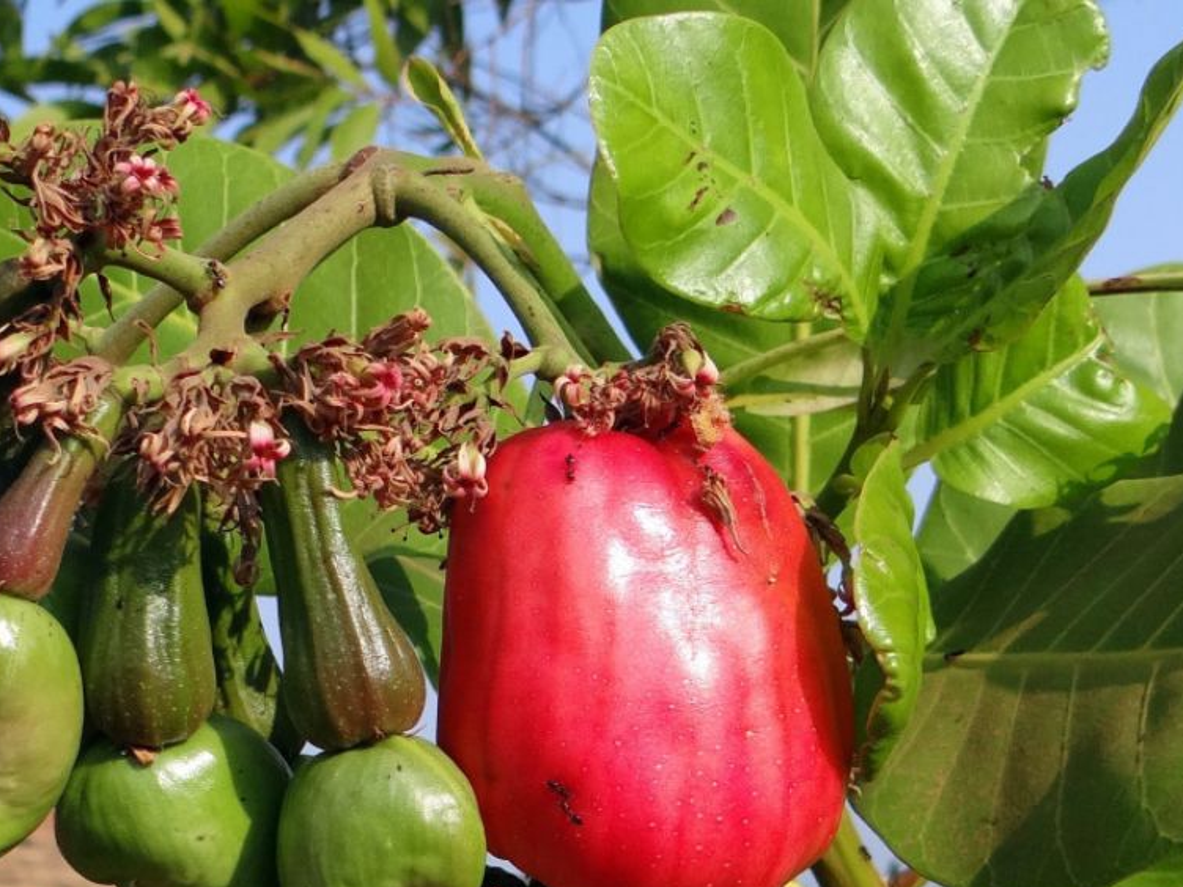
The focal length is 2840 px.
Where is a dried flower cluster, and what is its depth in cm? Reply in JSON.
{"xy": [340, 411], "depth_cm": 37.9}
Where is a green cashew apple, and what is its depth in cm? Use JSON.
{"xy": [332, 614], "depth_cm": 38.0}
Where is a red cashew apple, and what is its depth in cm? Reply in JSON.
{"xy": [642, 669], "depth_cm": 38.3}
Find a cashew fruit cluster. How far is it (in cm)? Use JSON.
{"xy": [383, 826], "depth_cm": 36.4}
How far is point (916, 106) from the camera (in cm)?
45.0
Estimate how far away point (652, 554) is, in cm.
38.9
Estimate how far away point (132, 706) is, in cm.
37.3
